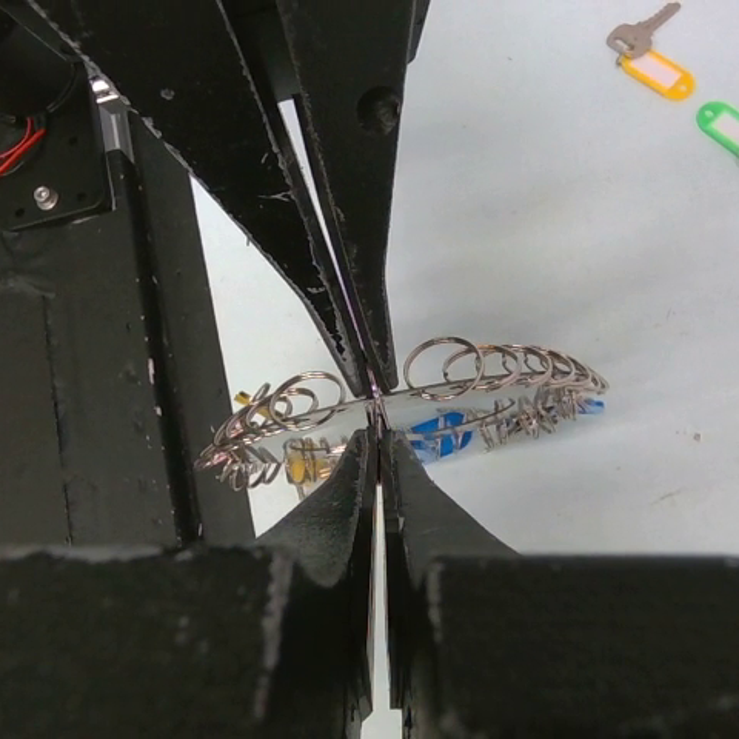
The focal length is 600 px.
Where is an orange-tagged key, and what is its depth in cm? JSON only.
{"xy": [653, 70], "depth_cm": 37.2}
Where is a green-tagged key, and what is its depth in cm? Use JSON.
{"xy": [728, 127], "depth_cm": 36.0}
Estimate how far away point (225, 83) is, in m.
0.094
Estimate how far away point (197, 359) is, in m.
0.366
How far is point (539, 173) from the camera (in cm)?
36.5
